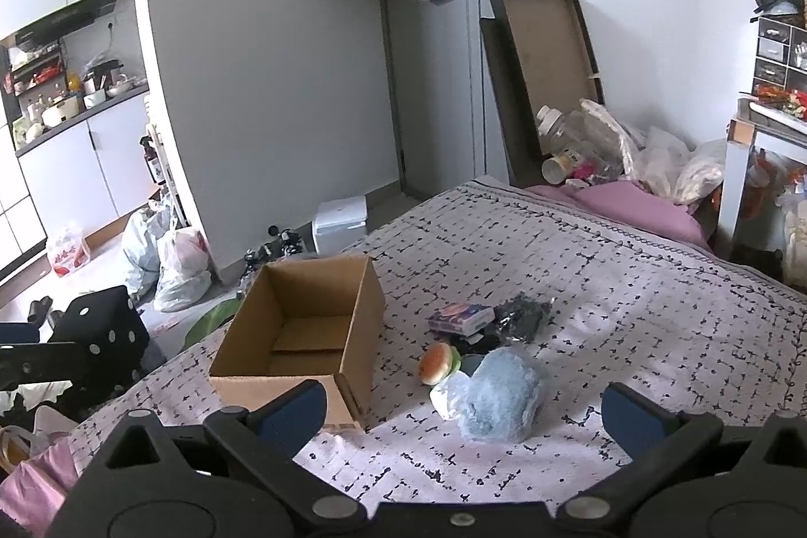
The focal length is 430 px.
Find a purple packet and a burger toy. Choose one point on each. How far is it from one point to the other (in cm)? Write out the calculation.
Purple packet: pixel (459, 317), depth ≈ 51.7 cm
Burger toy: pixel (437, 363), depth ≈ 45.1 cm
Gap in the image plane ≈ 5.0 cm
Depth gap = 51.7 - 45.1 = 6.6 cm
Total distance = √(gap in the image plane² + depth gap²) = √(5.0² + 6.6²) = 8.3 cm
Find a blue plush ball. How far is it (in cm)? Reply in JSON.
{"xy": [499, 400], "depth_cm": 36.0}
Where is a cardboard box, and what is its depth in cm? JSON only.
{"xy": [303, 329], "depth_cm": 56.3}
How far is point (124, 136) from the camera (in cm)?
177.4
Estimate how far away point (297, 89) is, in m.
1.39
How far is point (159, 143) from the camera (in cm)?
128.6
